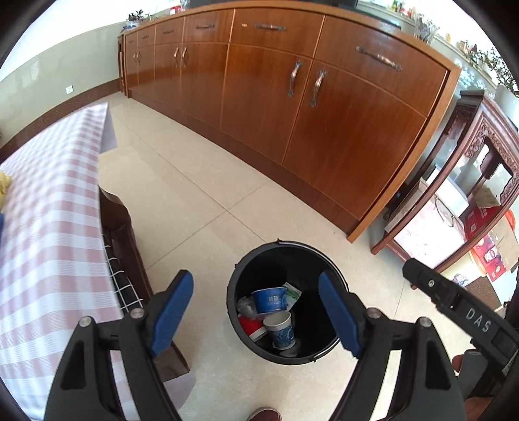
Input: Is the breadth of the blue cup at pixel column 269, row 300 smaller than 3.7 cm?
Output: No.
